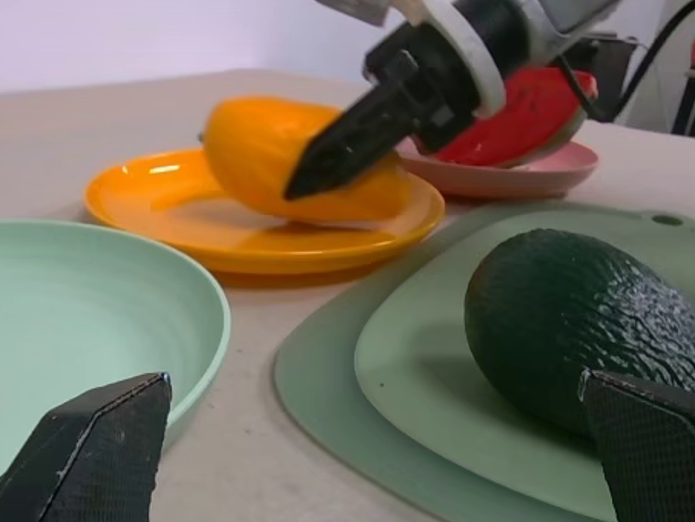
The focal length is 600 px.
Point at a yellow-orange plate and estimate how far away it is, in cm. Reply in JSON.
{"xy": [163, 198], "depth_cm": 33.6}
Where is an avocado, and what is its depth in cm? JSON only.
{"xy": [562, 306], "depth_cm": 15.4}
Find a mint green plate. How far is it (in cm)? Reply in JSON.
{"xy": [419, 375], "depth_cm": 19.1}
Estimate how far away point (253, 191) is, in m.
0.286
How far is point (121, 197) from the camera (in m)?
0.314
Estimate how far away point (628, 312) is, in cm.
14.9
